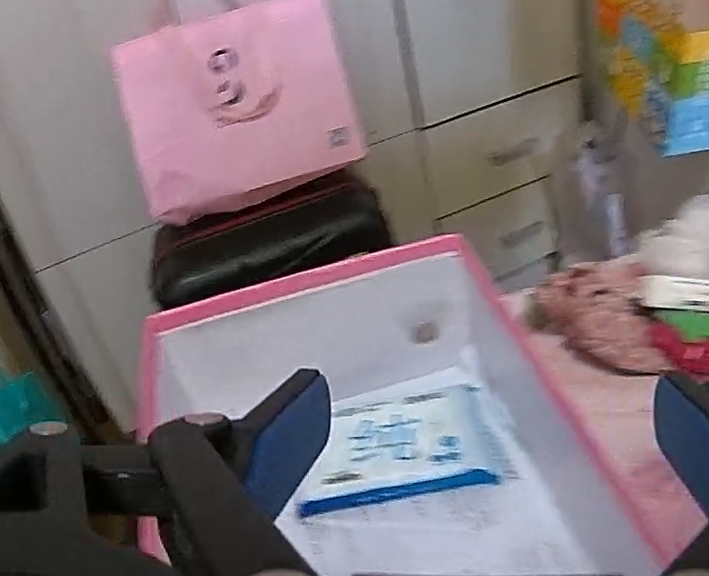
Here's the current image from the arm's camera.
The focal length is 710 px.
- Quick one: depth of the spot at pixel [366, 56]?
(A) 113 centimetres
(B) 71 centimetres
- (A)
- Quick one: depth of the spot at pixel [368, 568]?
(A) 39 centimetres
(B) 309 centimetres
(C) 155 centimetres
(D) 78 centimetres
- (A)
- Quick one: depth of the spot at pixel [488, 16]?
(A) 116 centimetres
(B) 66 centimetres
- (A)
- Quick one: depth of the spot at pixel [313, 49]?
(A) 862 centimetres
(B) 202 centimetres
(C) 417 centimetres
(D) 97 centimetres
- (D)
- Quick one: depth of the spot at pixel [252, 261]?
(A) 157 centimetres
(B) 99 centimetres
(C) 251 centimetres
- (B)
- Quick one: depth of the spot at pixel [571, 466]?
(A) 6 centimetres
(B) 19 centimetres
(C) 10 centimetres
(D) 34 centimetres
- (D)
